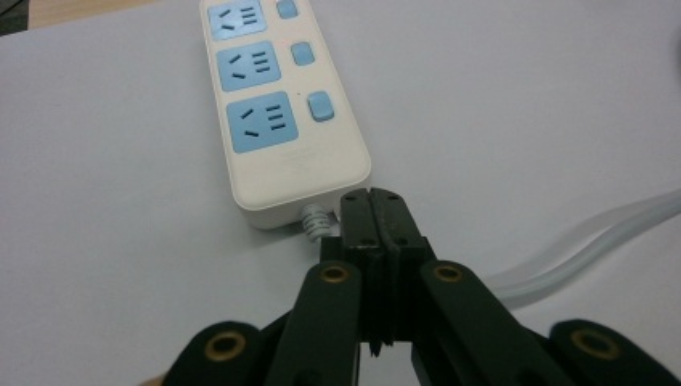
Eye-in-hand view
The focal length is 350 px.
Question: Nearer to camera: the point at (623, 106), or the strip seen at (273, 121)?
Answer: The strip seen at (273, 121) sits closer.

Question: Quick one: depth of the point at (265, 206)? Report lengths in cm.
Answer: The depth is 16.5 cm.

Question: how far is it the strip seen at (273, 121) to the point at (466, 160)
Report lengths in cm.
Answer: About 11.4 cm, straight-line.

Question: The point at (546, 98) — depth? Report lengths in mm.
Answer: Looks like 226 mm.

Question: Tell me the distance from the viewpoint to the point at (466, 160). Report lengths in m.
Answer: That's 0.207 m.

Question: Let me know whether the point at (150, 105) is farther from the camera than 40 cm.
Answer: Nope

